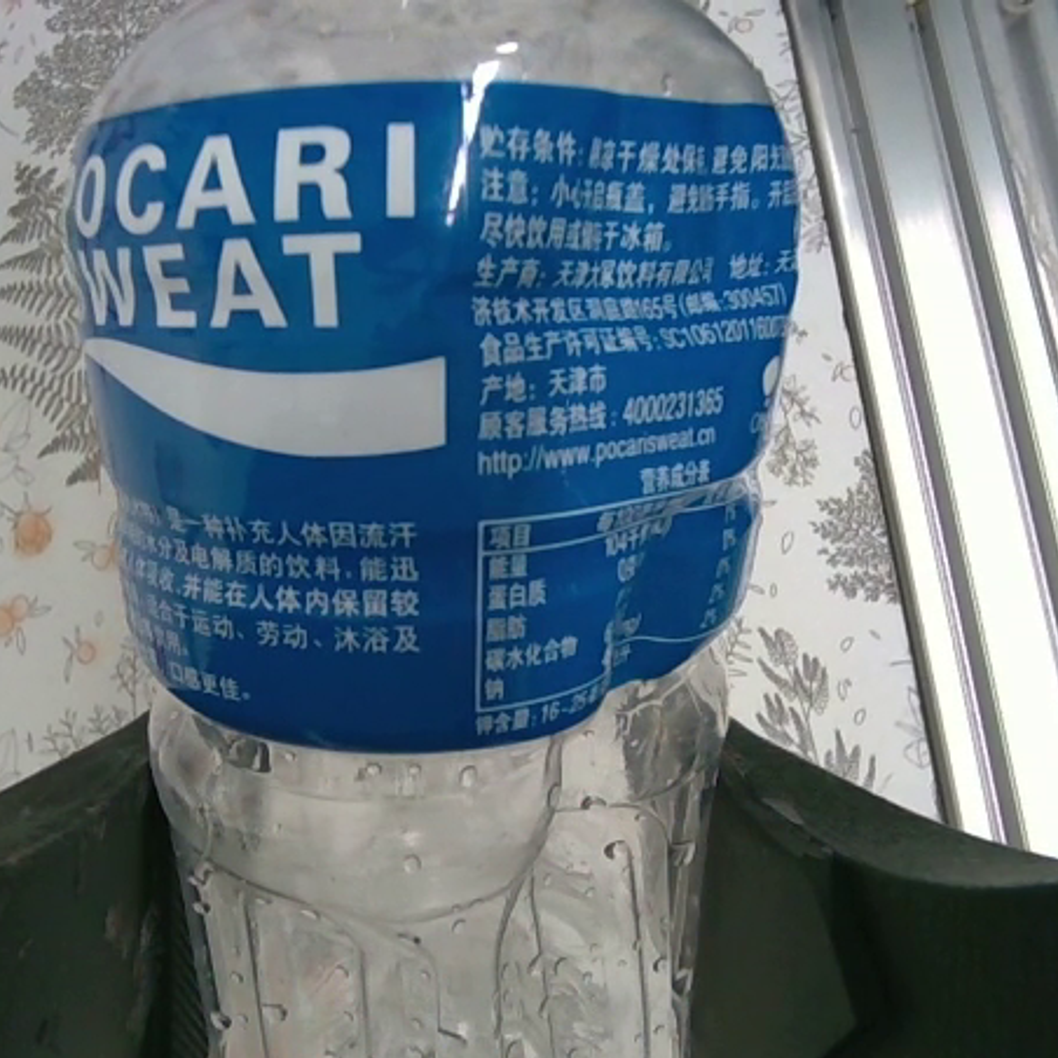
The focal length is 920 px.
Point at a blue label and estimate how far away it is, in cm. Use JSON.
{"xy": [434, 340], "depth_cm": 6.1}
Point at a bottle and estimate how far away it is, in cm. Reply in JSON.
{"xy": [434, 270], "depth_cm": 5.9}
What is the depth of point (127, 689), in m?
0.365
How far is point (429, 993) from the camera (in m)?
0.095
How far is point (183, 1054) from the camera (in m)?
0.108
